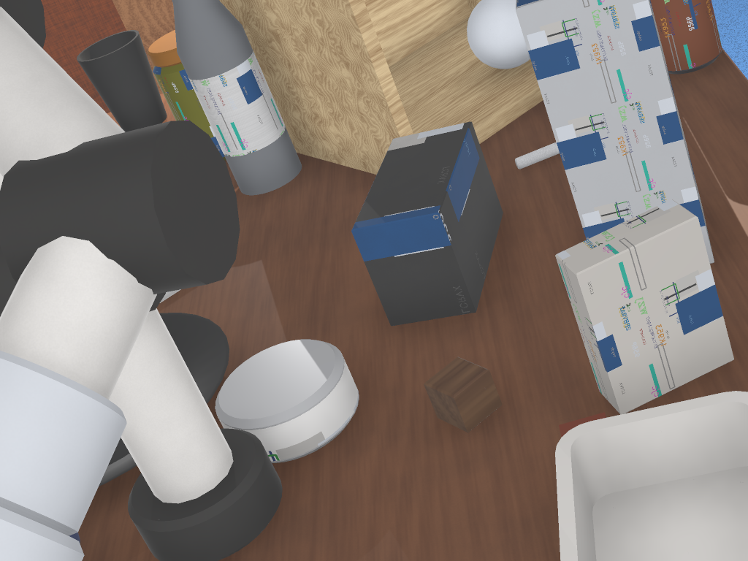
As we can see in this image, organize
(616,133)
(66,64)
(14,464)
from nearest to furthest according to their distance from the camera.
(14,464) → (616,133) → (66,64)

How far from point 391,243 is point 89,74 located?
63.6cm

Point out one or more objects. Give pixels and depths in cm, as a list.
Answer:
- ball (497, 34): 106.1 cm
- box (429, 225): 77.9 cm

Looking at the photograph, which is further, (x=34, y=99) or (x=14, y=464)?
(x=34, y=99)

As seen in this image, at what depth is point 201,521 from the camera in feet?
2.199

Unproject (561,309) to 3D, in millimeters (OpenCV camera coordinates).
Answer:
(118, 18, 779)

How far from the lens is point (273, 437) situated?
28.74 inches

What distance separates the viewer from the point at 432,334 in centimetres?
80.6

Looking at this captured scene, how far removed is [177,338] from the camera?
89.4 centimetres

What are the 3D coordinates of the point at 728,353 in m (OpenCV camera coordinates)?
(0.193, 0.040, 0.675)

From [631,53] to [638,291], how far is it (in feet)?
0.472

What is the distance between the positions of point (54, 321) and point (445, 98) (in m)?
0.698

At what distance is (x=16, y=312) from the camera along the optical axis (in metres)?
0.454

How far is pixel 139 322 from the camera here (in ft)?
1.550

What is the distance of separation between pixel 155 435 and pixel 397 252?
21.3 centimetres

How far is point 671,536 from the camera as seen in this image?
1.909 feet

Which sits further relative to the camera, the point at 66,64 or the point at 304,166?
the point at 66,64

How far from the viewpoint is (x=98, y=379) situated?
456 mm
